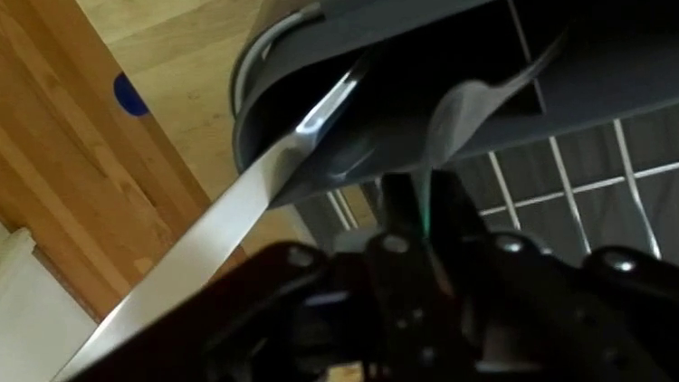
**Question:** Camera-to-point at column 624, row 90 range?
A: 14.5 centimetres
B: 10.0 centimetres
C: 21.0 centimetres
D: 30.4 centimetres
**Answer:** C

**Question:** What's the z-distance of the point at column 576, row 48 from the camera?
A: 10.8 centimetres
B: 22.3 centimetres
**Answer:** B

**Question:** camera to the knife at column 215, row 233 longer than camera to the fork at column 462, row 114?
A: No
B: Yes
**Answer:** B

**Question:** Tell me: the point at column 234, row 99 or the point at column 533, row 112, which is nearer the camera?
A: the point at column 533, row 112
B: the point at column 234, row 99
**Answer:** A

